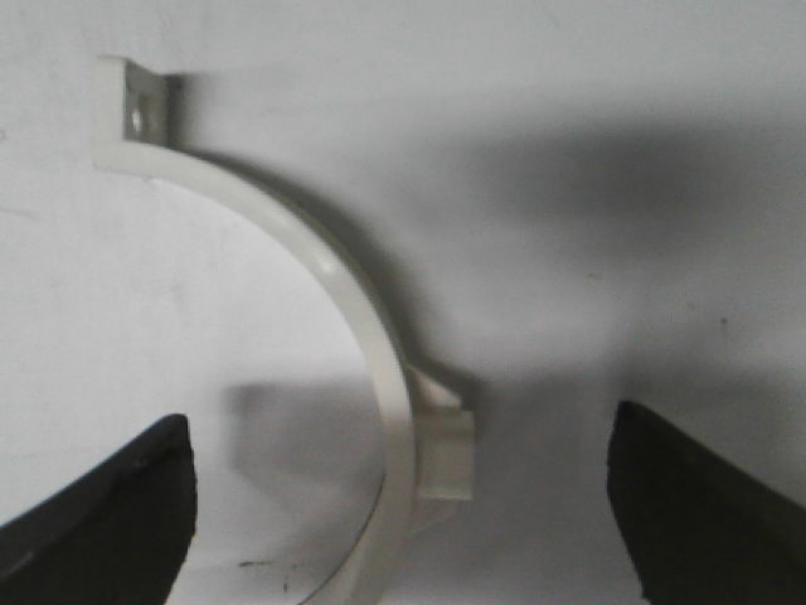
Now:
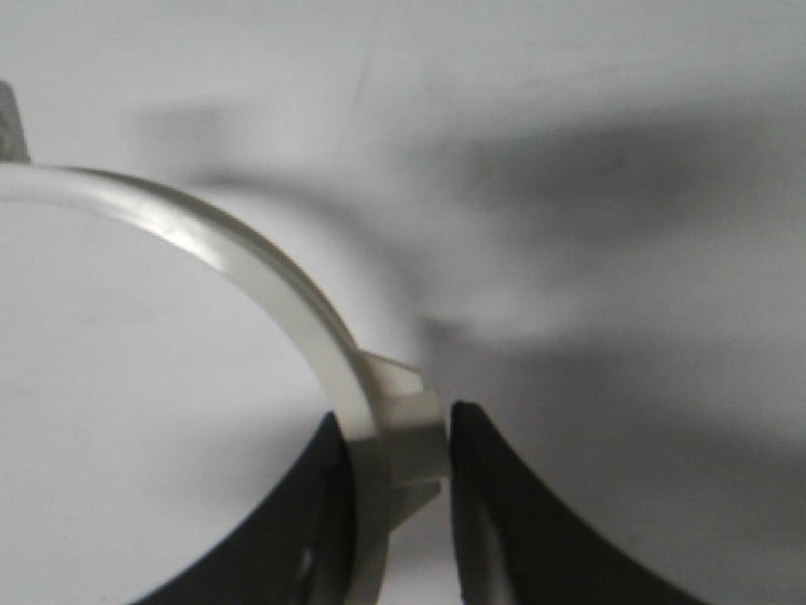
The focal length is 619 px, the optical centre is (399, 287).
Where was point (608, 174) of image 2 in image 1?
out of view
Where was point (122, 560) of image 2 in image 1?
out of view
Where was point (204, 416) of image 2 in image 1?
out of view
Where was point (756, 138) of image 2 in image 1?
out of view
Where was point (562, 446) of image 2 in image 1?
out of view
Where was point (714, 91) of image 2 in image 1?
out of view
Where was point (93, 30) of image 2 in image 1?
out of view
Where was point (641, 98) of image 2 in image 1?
out of view
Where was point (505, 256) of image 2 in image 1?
out of view
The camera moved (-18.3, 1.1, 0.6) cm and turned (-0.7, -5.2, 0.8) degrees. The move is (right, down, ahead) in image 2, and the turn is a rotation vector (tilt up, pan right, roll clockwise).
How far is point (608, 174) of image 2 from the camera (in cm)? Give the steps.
In image 1: out of view, so can't triangulate
Depth ≈ 14.6 cm
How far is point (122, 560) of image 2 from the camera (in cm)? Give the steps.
In image 1: out of view, so can't triangulate
Depth ≈ 16.7 cm
